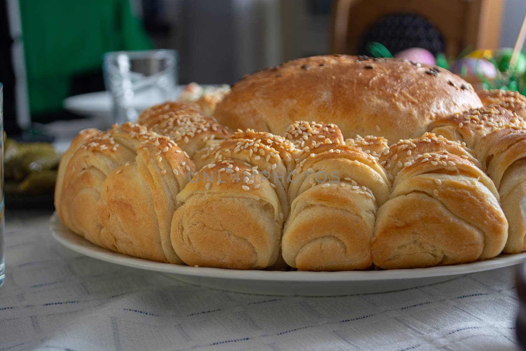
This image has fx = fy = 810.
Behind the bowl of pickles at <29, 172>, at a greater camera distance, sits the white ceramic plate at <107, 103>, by 291 millimeters.
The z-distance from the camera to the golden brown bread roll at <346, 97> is 639 millimeters.
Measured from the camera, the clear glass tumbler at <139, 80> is 955 millimeters away.
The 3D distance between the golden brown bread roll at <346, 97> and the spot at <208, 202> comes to 147 millimeters.
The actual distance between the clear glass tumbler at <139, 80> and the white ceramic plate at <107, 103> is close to 90 millimeters.
